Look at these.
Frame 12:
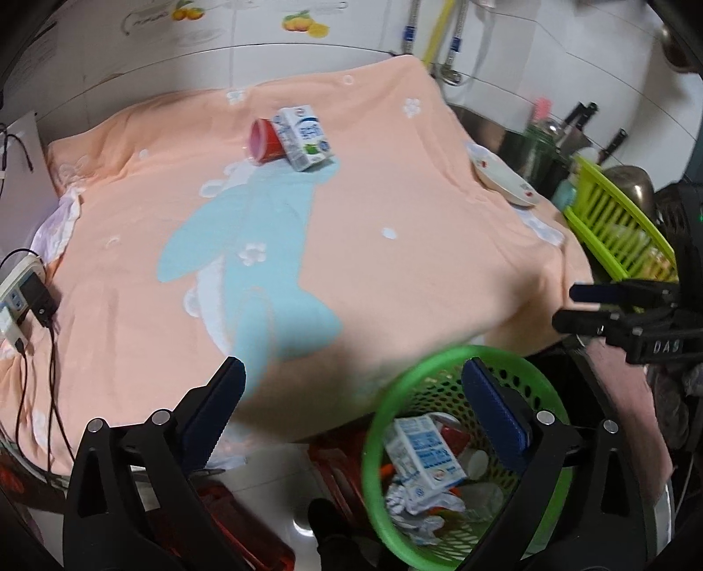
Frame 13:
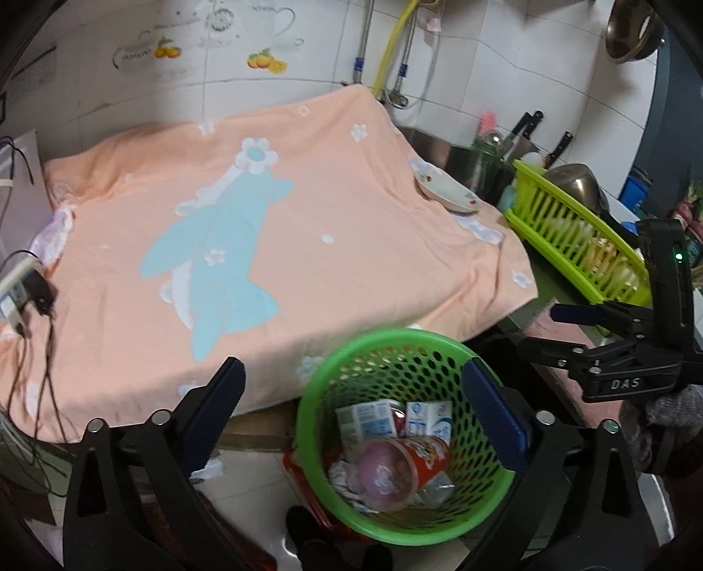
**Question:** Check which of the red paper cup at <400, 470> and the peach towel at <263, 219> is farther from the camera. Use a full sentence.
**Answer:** Of the red paper cup at <400, 470> and the peach towel at <263, 219>, the more distant from the viewpoint is the peach towel.

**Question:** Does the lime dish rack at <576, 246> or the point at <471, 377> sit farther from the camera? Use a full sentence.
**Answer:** Comparing the lime dish rack at <576, 246> with the point at <471, 377>, the object at greater depth is the lime dish rack at <576, 246>.

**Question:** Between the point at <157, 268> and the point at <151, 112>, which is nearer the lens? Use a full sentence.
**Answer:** In this photo, of the point at <151, 112> and the point at <157, 268>, the one closer to the camera is the point at <157, 268>.

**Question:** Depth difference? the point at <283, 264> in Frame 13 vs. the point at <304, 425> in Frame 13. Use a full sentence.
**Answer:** The point at <283, 264> in Frame 13 is farther from the camera than the point at <304, 425> in Frame 13 by 11.0 cm.

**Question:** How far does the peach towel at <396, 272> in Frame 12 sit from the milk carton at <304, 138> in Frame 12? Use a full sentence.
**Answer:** The direct distance between the milk carton at <304, 138> in Frame 12 and the peach towel at <396, 272> in Frame 12 works out to 26.5 cm.

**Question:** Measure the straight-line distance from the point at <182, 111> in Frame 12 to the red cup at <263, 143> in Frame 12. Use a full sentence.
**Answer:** Measured in 3D, the distance from the point at <182, 111> in Frame 12 to the red cup at <263, 143> in Frame 12 is 20.2 cm.

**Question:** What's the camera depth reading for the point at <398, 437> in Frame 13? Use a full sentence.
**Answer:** The camera sees the point at <398, 437> in Frame 13 at a depth of 32.8 cm.

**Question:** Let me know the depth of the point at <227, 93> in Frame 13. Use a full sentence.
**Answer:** From the look of it, the point at <227, 93> in Frame 13 is 46.1 cm from the camera.

